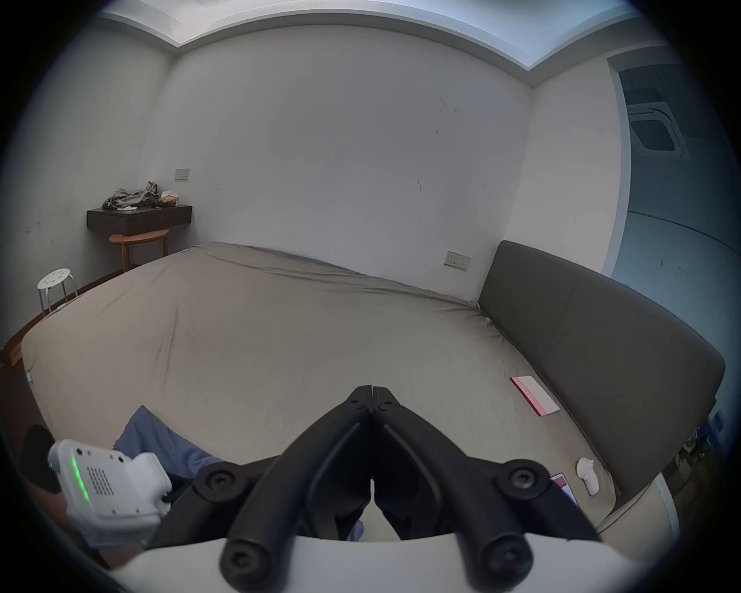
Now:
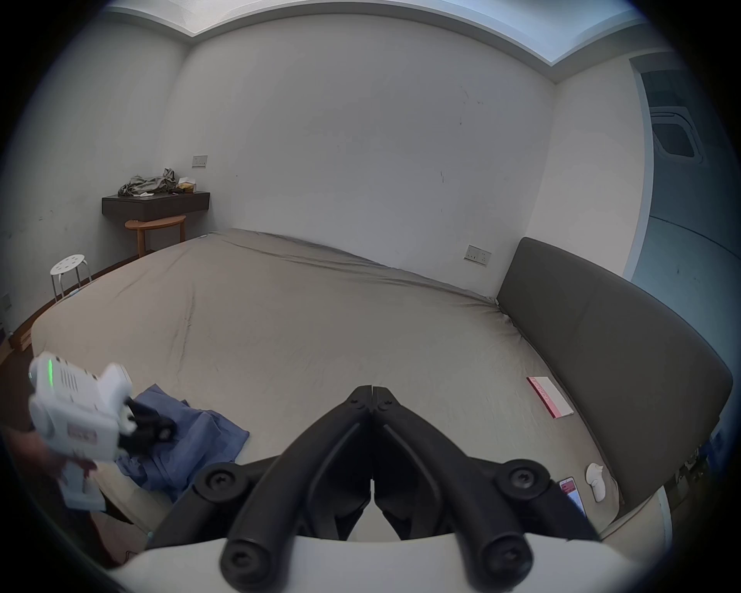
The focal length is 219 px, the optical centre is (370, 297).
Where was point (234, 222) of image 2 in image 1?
[216, 236]
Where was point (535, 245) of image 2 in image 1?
[515, 248]
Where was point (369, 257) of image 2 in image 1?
[349, 267]
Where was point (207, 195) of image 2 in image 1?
[190, 208]
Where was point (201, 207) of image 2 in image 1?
[184, 221]
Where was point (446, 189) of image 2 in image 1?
[423, 197]
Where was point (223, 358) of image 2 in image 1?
[206, 371]
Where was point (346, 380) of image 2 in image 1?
[327, 389]
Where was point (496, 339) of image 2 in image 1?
[477, 342]
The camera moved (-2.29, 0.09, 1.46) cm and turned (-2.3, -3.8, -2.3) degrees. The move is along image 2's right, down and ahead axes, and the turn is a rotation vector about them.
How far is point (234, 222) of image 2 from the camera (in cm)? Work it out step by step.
In image 1: (216, 236)
Lens distortion: too large to triangulate
Estimated depth ~ 137.6 cm
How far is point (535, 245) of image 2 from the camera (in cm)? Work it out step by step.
In image 1: (515, 248)
Lens distortion: too large to triangulate
Estimated depth ~ 104.8 cm
